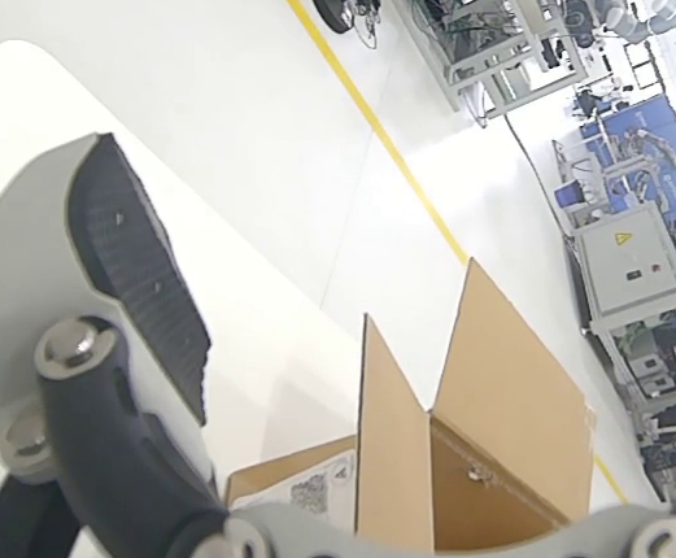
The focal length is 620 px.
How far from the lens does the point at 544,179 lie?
17.582ft

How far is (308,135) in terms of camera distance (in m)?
2.277

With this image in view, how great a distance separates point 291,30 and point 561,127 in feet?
13.689

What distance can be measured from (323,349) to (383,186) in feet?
6.884

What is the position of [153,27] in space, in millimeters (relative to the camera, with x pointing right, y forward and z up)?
(-512, 1725, 684)

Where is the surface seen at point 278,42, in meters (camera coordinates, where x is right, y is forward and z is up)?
(-0.236, 2.292, 0.876)

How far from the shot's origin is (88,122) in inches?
20.64

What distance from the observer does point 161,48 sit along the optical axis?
173.4 cm

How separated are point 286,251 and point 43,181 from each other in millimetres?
1866

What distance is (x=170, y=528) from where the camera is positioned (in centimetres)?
8.7

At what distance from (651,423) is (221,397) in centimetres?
535.0

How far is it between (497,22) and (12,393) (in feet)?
14.425

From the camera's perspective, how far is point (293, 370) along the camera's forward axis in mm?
627

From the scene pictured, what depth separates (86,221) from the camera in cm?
11.0

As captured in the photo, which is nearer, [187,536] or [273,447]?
[187,536]

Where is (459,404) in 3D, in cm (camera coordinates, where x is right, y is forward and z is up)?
(9.0, 47.5, -9.3)

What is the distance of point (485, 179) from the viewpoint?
13.181 ft

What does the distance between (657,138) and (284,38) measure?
3.887m

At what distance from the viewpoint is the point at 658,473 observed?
5109 millimetres
